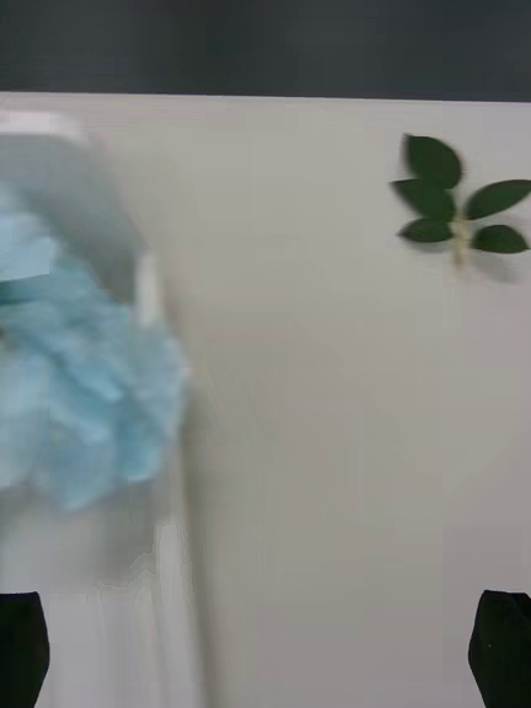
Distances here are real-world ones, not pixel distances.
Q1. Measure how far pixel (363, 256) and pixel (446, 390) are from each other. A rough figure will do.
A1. distance from pixel (363, 256) to pixel (446, 390) is roughly 12 centimetres

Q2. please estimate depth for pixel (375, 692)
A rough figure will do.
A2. The camera sees pixel (375, 692) at a depth of 26 centimetres.

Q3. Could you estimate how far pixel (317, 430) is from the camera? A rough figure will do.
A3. The distance between the lens and pixel (317, 430) is 32 centimetres.

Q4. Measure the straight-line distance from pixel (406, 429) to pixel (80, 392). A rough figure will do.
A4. The actual distance between pixel (406, 429) and pixel (80, 392) is close to 22 centimetres.

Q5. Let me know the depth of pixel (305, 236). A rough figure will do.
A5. The camera is separated from pixel (305, 236) by 38 centimetres.

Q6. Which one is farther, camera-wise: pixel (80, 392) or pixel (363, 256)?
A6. Given pixel (80, 392) and pixel (363, 256), the farther one from the lens is pixel (363, 256).

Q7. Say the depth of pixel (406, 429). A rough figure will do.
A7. The estimated depth of pixel (406, 429) from the camera is 33 centimetres.

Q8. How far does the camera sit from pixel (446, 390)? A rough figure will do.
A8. From where the picture was taken, pixel (446, 390) is about 35 centimetres away.

